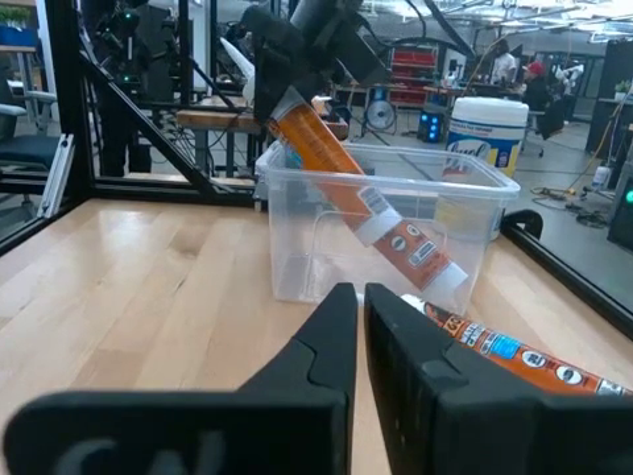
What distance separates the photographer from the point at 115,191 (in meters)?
0.741

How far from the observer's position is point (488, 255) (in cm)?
63.0

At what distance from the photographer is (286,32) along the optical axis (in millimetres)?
401

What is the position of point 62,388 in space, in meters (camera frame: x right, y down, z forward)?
(-0.195, 0.116, 0.322)

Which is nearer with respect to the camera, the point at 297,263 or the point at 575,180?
the point at 297,263

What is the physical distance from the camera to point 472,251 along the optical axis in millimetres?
415

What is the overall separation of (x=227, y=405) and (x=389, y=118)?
13.705ft

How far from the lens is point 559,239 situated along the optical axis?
2631mm

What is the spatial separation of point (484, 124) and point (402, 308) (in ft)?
1.886

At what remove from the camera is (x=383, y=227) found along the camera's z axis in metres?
0.410

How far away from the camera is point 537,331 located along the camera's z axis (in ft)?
1.485

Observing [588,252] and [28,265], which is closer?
[28,265]

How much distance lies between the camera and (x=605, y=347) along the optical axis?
17.15 inches

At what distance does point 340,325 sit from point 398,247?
34.6 cm

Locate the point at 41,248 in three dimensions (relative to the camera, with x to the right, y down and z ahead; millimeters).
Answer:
(-358, 15, 546)

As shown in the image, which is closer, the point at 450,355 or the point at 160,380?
the point at 450,355

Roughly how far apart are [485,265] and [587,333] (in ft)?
0.524

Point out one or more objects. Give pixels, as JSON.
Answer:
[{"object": "clear plastic bin", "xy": [470, 198]}]
